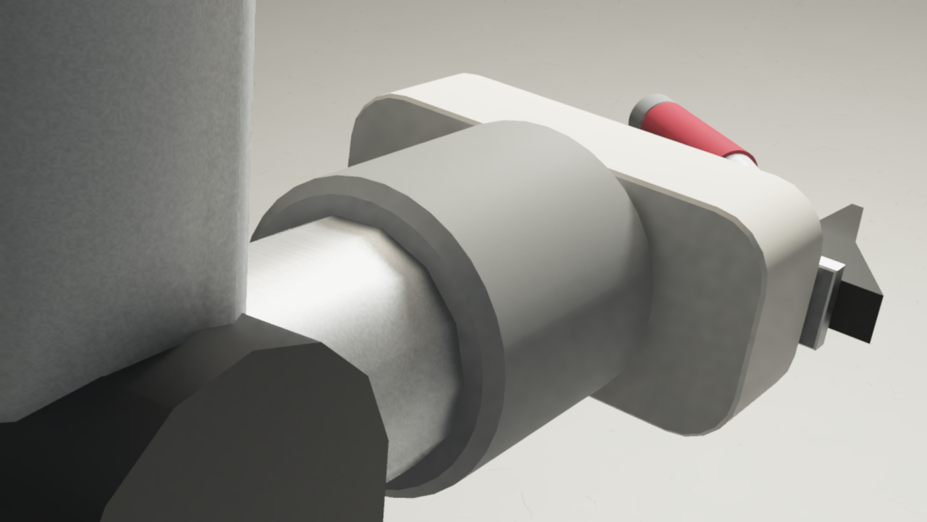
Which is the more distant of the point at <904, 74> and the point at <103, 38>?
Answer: The point at <904, 74>.
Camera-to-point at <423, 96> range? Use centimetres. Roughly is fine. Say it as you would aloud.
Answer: Thirty-four centimetres.
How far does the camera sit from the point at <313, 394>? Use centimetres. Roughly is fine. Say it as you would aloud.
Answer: Twenty-one centimetres.
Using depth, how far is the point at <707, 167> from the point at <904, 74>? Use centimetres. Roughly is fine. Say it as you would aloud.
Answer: One hundred eight centimetres.
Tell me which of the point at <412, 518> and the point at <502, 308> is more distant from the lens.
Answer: The point at <412, 518>.
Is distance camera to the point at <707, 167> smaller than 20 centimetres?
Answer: No.
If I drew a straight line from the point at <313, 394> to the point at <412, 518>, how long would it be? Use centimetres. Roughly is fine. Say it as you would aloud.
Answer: Sixty-three centimetres.
